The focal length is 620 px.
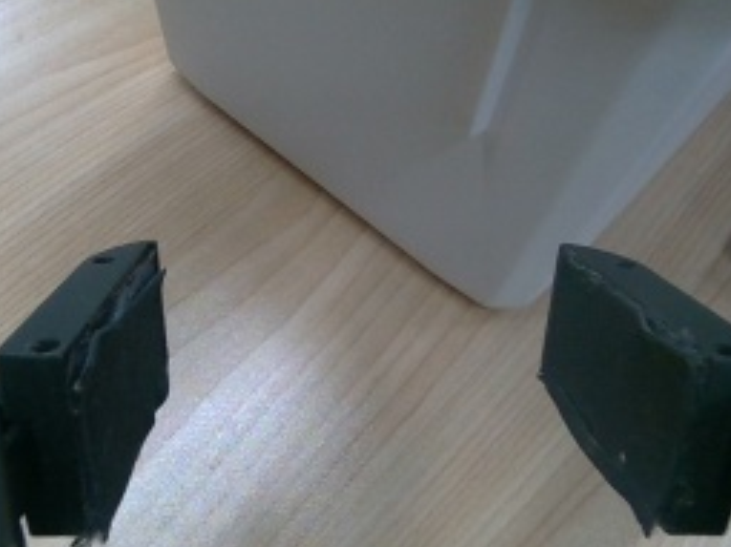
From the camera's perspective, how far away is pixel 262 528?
15.3cm

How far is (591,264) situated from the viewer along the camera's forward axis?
0.100 m

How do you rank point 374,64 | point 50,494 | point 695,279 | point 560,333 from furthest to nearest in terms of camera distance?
point 695,279
point 374,64
point 560,333
point 50,494

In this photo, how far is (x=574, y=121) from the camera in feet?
0.407

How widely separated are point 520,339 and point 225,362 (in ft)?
0.286

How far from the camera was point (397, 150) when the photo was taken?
16.5 cm

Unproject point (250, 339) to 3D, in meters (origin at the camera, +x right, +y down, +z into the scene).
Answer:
(-0.034, 0.019, 0.179)

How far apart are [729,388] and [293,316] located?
127 mm

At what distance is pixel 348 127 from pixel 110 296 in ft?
0.337

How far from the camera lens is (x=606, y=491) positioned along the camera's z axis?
0.549 ft

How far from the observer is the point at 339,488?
0.527 ft

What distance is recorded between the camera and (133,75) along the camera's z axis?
0.748 ft

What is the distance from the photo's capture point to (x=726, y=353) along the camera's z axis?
77mm

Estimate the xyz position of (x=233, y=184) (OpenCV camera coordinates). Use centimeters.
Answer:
(-4.4, -3.0, 20.7)

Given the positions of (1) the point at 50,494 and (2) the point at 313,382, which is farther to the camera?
(2) the point at 313,382

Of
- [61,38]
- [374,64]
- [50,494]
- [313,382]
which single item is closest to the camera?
[50,494]

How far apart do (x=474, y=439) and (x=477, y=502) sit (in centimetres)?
1.7

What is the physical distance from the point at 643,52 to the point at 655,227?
121 millimetres

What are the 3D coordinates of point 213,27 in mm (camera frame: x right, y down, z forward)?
(-46, -74, 186)

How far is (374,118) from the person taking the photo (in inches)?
6.42

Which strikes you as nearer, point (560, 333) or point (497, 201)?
point (560, 333)

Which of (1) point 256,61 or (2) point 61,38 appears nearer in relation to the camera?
(1) point 256,61
